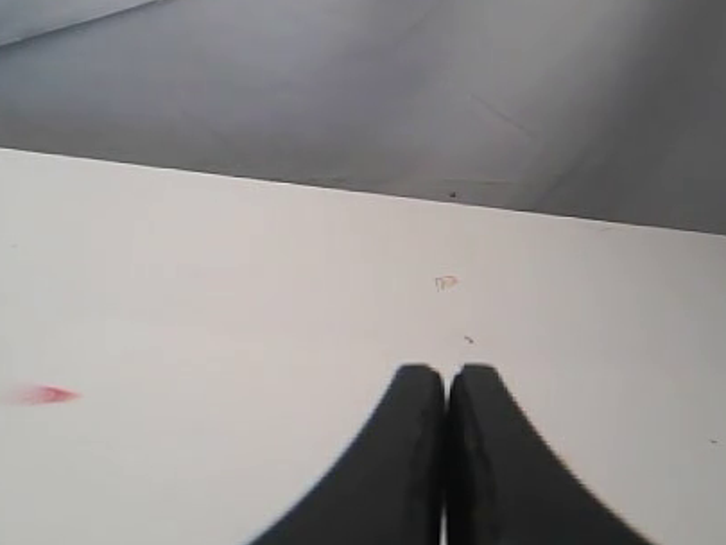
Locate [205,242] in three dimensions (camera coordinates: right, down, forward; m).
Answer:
(-0.108, -0.021, 0.621)

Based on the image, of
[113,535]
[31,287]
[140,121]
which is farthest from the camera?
[140,121]

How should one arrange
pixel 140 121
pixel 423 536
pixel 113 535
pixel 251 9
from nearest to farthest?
pixel 423 536 → pixel 113 535 → pixel 251 9 → pixel 140 121

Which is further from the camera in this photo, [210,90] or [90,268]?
[210,90]

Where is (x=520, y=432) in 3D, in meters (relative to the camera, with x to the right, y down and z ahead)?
(0.017, 0.017, 0.096)

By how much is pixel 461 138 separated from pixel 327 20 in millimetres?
197

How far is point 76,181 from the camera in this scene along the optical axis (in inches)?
26.83

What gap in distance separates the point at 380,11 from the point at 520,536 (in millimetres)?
906

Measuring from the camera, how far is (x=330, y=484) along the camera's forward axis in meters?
0.085

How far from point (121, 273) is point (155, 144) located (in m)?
0.474

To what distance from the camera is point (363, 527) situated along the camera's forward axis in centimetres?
7.6

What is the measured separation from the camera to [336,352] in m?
0.521

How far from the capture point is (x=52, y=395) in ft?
1.522

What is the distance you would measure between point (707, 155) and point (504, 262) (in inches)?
18.29

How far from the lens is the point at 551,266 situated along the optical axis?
641 mm

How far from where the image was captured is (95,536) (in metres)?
0.386

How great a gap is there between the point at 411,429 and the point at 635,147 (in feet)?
3.117

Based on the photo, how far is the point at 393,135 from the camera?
3.260ft

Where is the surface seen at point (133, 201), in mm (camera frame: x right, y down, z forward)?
(-168, -53, 665)

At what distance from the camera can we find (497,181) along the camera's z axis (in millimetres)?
1012

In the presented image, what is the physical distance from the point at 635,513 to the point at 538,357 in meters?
0.129

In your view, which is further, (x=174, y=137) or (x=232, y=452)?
(x=174, y=137)

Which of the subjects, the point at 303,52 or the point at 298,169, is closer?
the point at 303,52
